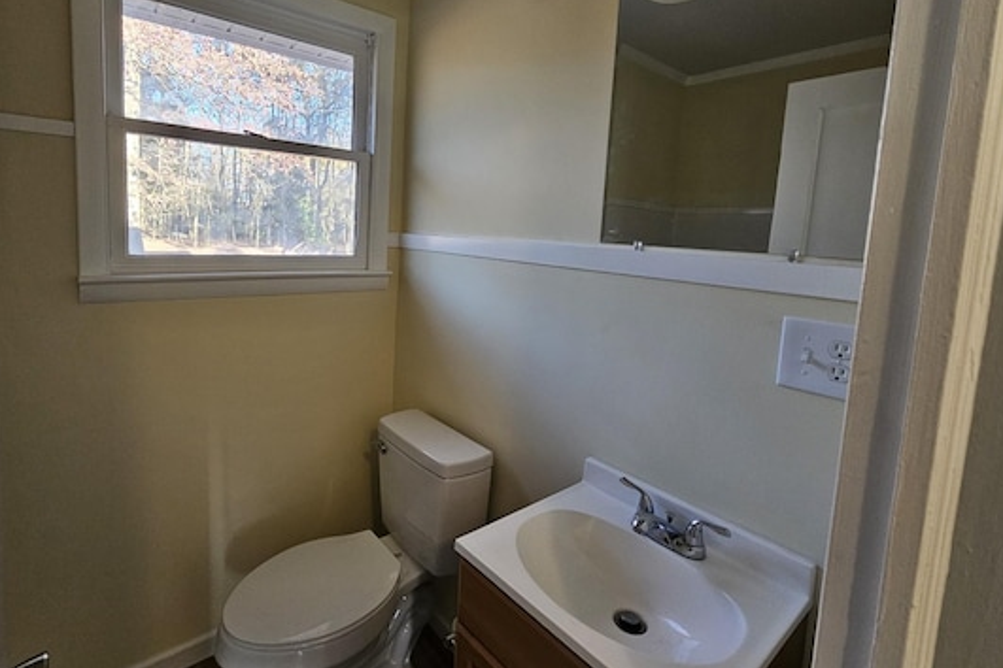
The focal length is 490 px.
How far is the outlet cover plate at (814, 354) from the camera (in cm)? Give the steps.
Opposite edges: (819, 320), (809, 393)
Real size ≈ 12.9 cm
Apparent size = √((819 − 809)² + (393 − 320)²) = 74 px
Depth = focal length × real size ÷ apparent size = 490 × 12.9 ÷ 74 = 85.4 cm
